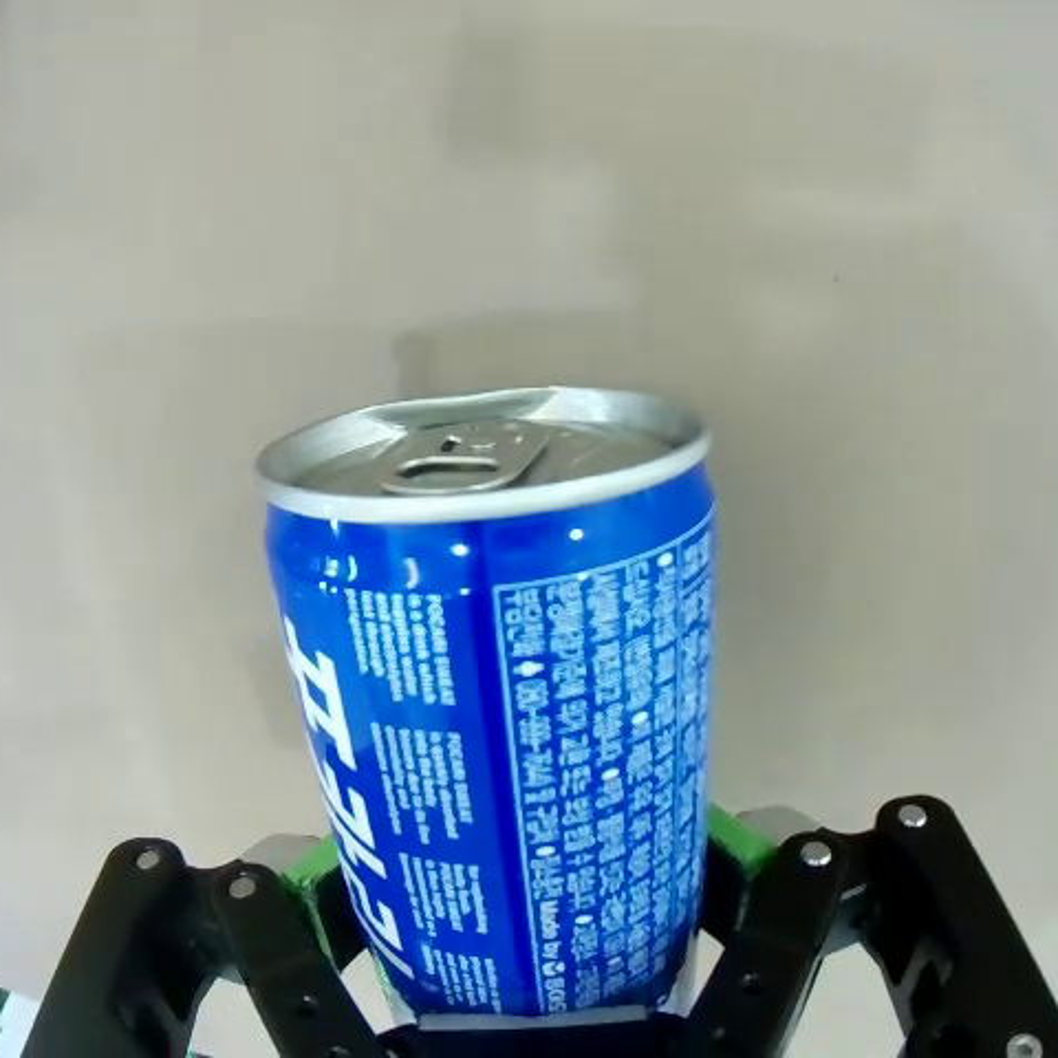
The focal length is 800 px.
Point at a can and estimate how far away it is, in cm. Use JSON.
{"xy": [492, 556], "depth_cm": 7.2}
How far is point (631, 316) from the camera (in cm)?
12.9
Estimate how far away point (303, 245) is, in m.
0.127
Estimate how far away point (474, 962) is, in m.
0.088
